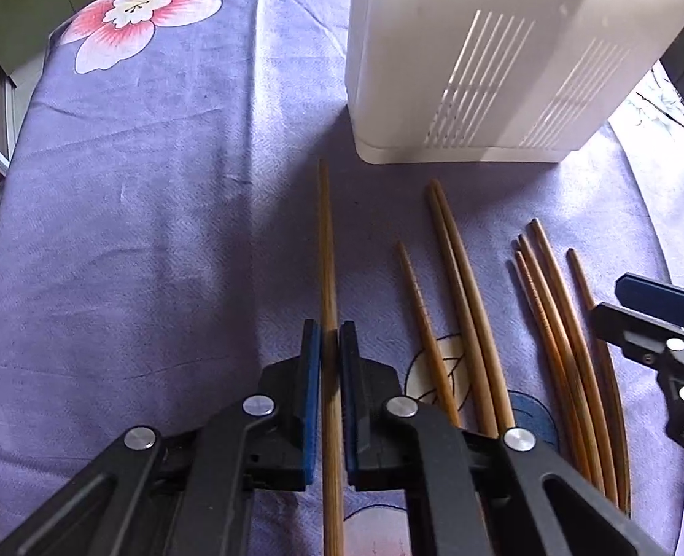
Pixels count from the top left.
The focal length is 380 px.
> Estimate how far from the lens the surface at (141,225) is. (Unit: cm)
approximately 16.2 centimeters
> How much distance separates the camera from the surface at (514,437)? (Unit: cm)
approximately 7.0 centimeters
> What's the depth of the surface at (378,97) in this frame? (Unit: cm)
approximately 13.5 centimeters
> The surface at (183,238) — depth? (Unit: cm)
approximately 16.2 centimeters
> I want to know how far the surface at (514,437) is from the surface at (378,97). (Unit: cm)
approximately 12.4 centimeters
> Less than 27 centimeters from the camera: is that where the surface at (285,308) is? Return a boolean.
true
